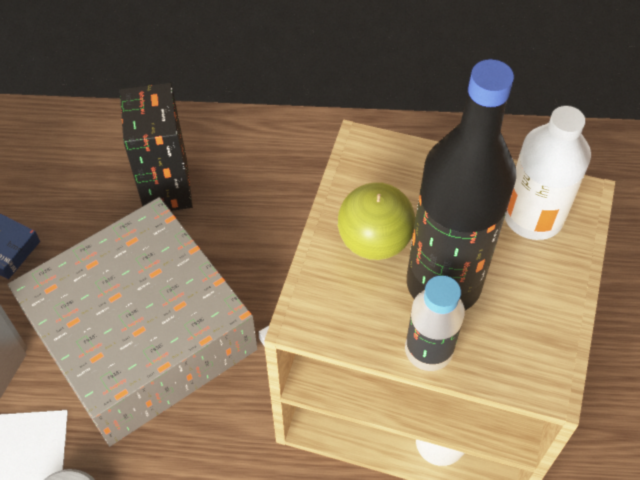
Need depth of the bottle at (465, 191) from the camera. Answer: 72.7 cm
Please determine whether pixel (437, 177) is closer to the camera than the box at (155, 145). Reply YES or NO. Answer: YES
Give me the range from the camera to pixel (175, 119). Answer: 117.7 cm
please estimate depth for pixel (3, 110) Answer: 140.0 cm
